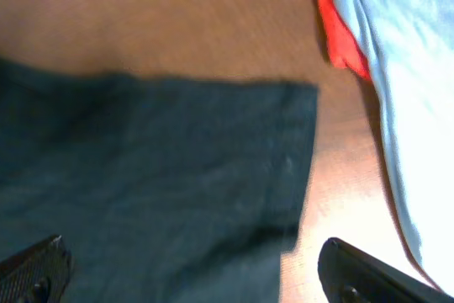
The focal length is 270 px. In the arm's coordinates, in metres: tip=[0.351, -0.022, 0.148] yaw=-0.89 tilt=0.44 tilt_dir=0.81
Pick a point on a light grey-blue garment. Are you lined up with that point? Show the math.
Light grey-blue garment: at (408, 32)
Where the gripper would land: (205, 189)
Gap right in the picture: about 0.168 m
Gap up in the picture: about 0.134 m
Picture right, in the arm's axes = (cos(yaw), sin(yaw)) = (cos(-0.89), sin(-0.89)) = (0.629, -0.777)
Picture up, in the arm's axes = (-sin(yaw), cos(yaw)) = (0.777, 0.629)
Move = gap right * picture right + gap up * picture up = 0.168 * (0.629, -0.777) + 0.134 * (0.777, 0.629) = (0.210, -0.046) m
Target = tip + move = (0.351, -0.022) + (0.210, -0.046) = (0.561, -0.068) m
Distance to move = sqrt(0.210^2 + (-0.046)^2) = 0.215 m
Lined up (within 0.02 m)? 0.215 >= 0.02, so no
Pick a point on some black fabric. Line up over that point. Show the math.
Black fabric: at (151, 167)
Where the gripper would land: (205, 189)
Gap right in the picture: about -0.050 m
Gap up in the picture: about 0.020 m
Picture right, in the arm's axes = (cos(yaw), sin(yaw)) = (cos(-0.89), sin(-0.89)) = (0.629, -0.777)
Picture up, in the arm's axes = (-sin(yaw), cos(yaw)) = (0.777, 0.629)
Move = gap right * picture right + gap up * picture up = -0.050 * (0.629, -0.777) + 0.020 * (0.777, 0.629) = (-0.016, 0.051) m
Target = tip + move = (0.351, -0.022) + (-0.016, 0.051) = (0.335, 0.029) m
Distance to move = sqrt((-0.016)^2 + 0.051^2) = 0.053 m
Lined up to begin with (within 0.02 m)? 0.053 >= 0.02, so no
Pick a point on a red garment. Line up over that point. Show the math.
Red garment: at (345, 55)
Where the gripper would land: (205, 189)
Gap right in the picture: about 0.123 m
Gap up in the picture: about 0.120 m
Picture right, in the arm's axes = (cos(yaw), sin(yaw)) = (cos(-0.89), sin(-0.89)) = (0.629, -0.777)
Picture up, in the arm's axes = (-sin(yaw), cos(yaw)) = (0.777, 0.629)
Move = gap right * picture right + gap up * picture up = 0.123 * (0.629, -0.777) + 0.120 * (0.777, 0.629) = (0.171, -0.020) m
Target = tip + move = (0.351, -0.022) + (0.171, -0.020) = (0.522, -0.042) m
Distance to move = sqrt(0.171^2 + (-0.020)^2) = 0.172 m
Lined up to begin with (within 0.02 m)? 0.172 >= 0.02, so no
